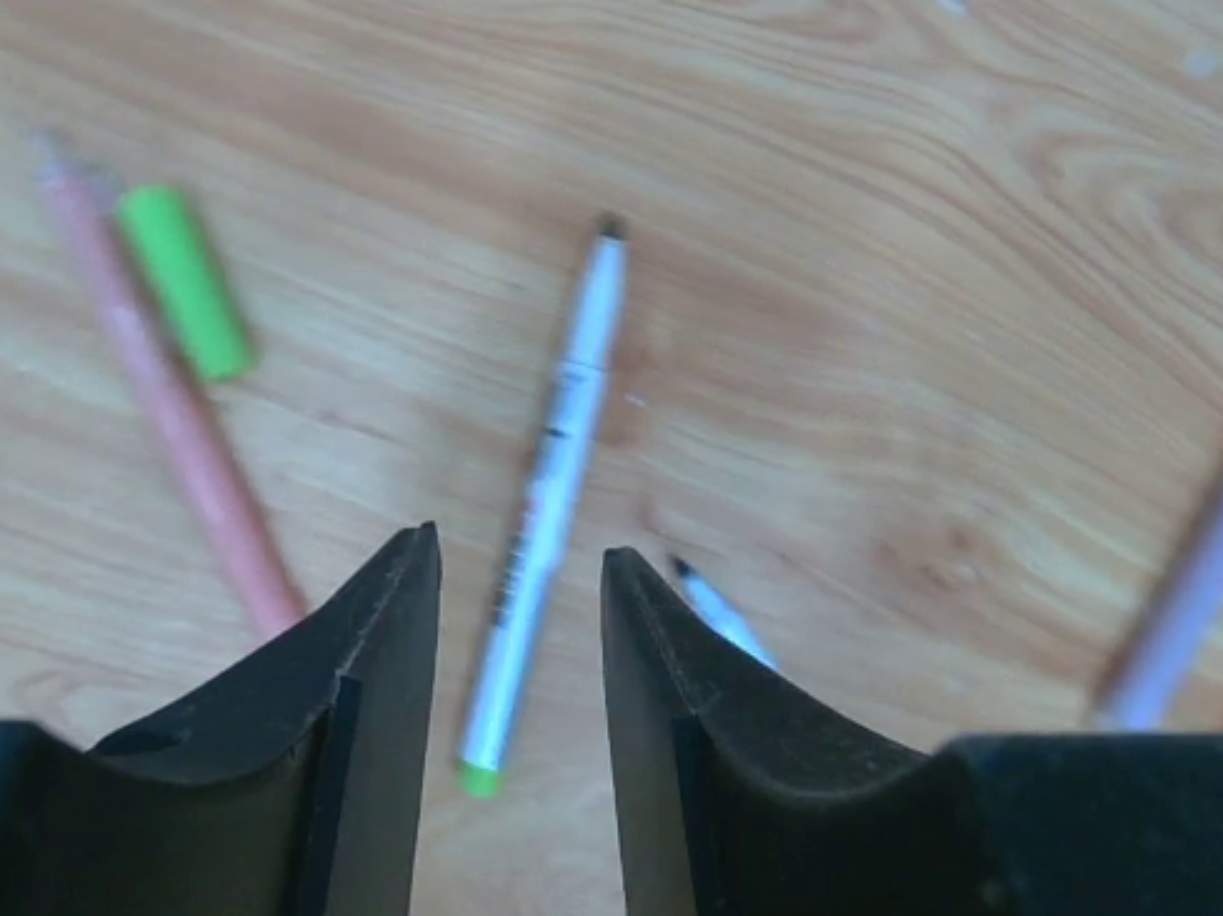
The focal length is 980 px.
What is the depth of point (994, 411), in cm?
23.5
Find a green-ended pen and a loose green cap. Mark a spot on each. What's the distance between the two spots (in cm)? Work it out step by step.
Green-ended pen: pixel (546, 494), depth ≈ 21.8 cm
Loose green cap: pixel (186, 281), depth ≈ 20.6 cm
Difference in the image plane ≈ 8.9 cm
Depth difference = 21.8 - 20.6 = 1.2 cm
Straight-line distance = sqrt(difference in the image plane^2 + depth difference^2) = sqrt(8.9^2 + 1.2^2) = 9.0 cm
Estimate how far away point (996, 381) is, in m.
0.235
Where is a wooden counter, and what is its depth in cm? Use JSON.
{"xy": [906, 131], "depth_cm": 23.0}
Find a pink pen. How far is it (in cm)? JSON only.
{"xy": [168, 394], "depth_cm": 21.1}
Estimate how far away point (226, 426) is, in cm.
21.9
